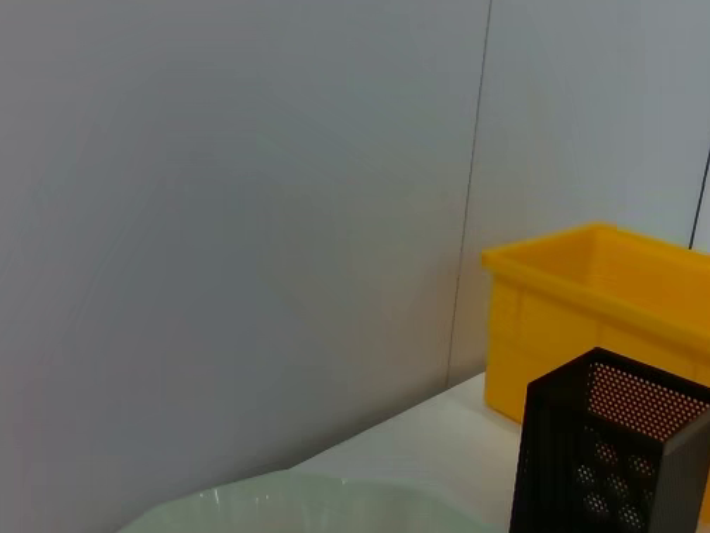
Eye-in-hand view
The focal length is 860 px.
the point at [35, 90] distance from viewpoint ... 374 mm
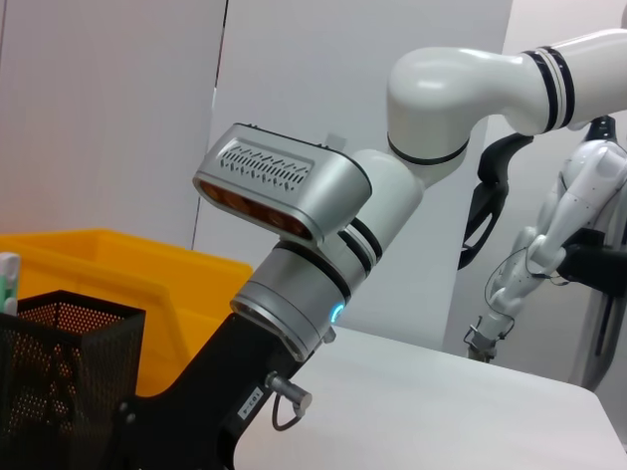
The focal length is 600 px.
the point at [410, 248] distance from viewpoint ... 856 mm
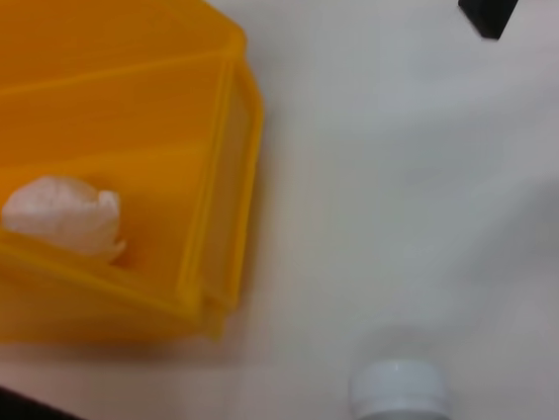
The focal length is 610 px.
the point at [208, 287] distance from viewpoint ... 214 mm
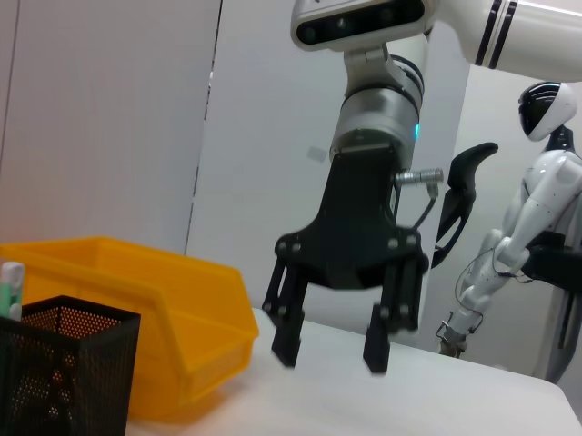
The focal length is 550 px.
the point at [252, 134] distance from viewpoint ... 886 mm
